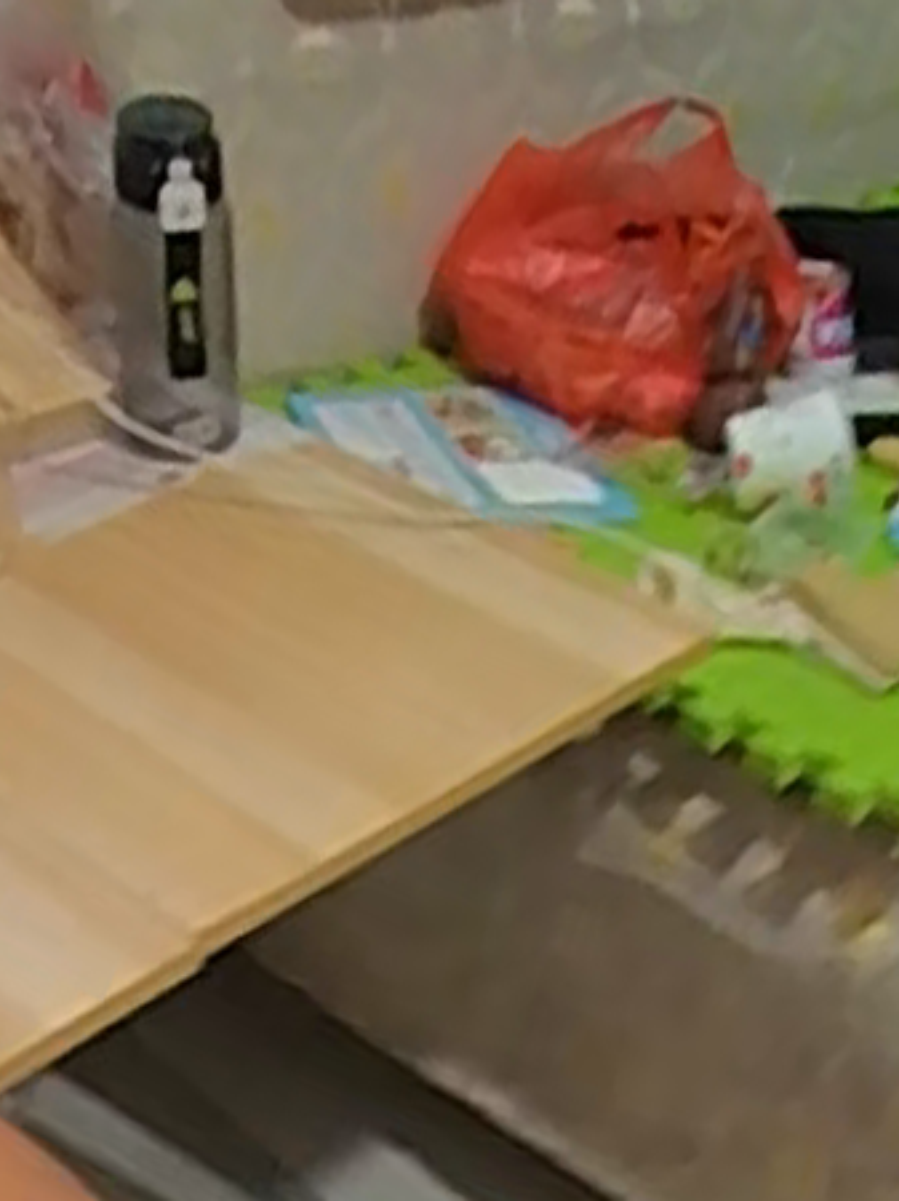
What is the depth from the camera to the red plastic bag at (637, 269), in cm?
145.8
